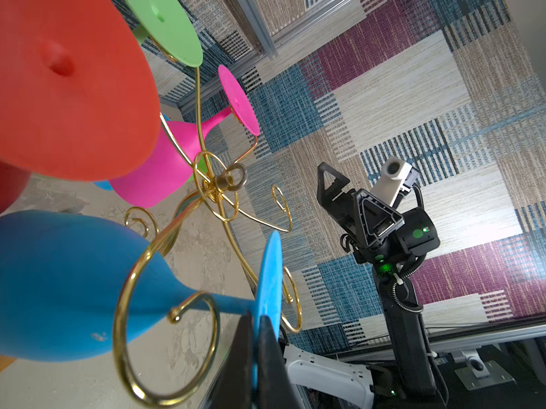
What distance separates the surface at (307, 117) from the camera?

76.3 cm

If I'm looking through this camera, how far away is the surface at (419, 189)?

46.4 cm

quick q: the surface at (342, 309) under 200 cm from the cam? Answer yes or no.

Yes

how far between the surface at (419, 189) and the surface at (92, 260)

51.5 cm

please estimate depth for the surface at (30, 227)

11.5 cm

